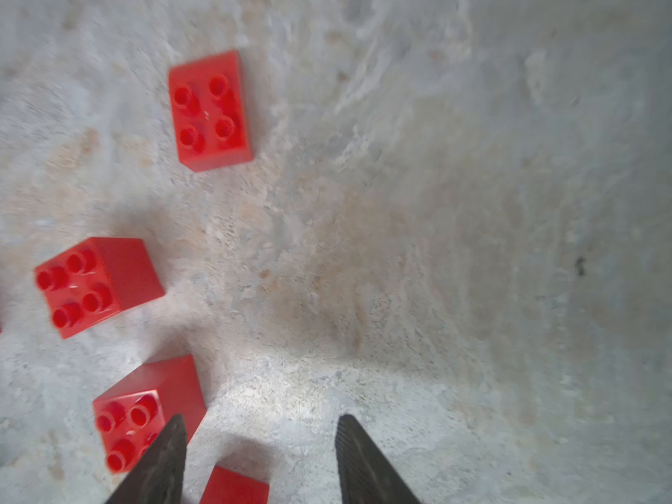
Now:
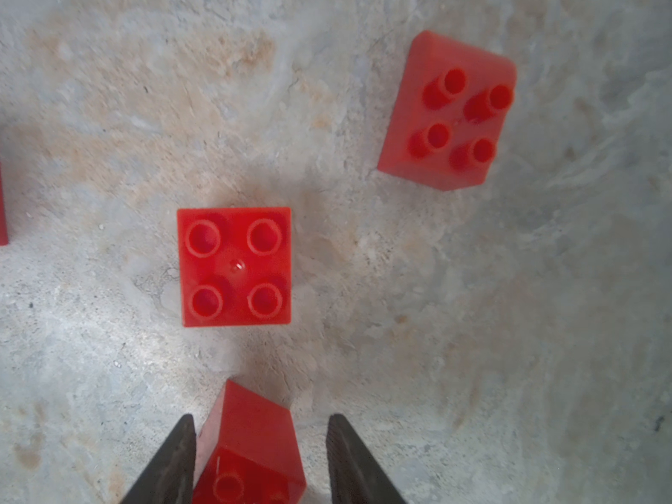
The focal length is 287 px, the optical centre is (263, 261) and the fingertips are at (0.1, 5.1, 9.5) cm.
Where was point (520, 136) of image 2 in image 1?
[292, 88]
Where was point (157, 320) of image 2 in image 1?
[97, 347]
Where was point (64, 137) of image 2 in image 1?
[7, 252]
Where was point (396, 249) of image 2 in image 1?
[236, 222]
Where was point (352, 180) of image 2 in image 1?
[181, 189]
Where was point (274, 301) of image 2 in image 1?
[96, 300]
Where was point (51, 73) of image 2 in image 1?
out of view
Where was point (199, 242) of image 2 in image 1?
[45, 283]
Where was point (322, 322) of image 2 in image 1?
[205, 301]
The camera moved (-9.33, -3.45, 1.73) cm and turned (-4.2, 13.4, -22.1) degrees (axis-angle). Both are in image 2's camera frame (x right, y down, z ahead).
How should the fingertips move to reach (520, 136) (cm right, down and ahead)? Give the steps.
In image 1: (292, 88)
Lens distortion: small
With the camera's turn undone = (292, 88) rotated by (4.2, -13.4, 22.1) degrees = (295, 75)
Shift in x = 295 − 520 = -225 px
Pixels from centre = 295 − 263 = 32 px
Depth = (focal length × move right − pixels from centre × move ahead) ÷ shift = (287 × (-9.33) − 32 × 1.73) ÷ (-225) = (-2677.71 − 55.36) ÷ (-225) = -2733.07 ÷ (-225) = 12.1 cm
Right of the camera ≈ 10.9 cm
Down from the camera ≈ -5.0 cm
Offset = (right, down, depth) − fingertips = (10.9, -5.0, 12.1) − (0.1, 5.1, 9.5) = (10.8, -10.1, 2.6) cm
Between the fingers? no
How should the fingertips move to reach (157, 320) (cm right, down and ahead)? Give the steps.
In image 1: (97, 347)
Lens distortion: small
With the camera's turn undone = (97, 347) rotated by (4.2, -13.4, 22.1) degrees = (-26, 244)
Shift in x = -26 − 157 = -183 px
Pixels from centre = -26 − 263 = -289 px
Depth = (focal length × move right − pixels from centre × move ahead) ÷ shift = (287 × (-9.33) − (-289) × 1.73) ÷ (-183) = (-2677.71 − (-499.97)) ÷ (-183) = -2177.74 ÷ (-183) = 11.9 cm
Right of the camera = (x − centre x) × depth ÷ focal length = (157 − 263) × 11.9 ÷ 287 = -4.4 cm
Down from the camera = (y − centre y) × depth ÷ focal length = (320 − 261) × 11.9 ÷ 287 = 2.4 cm
Offset = (right, down, depth) − fingertips = (-4.4, 2.4, 11.9) − (0.1, 5.1, 9.5) = (-4.5, -2.7, 2.4) cm
Between the fingers? no
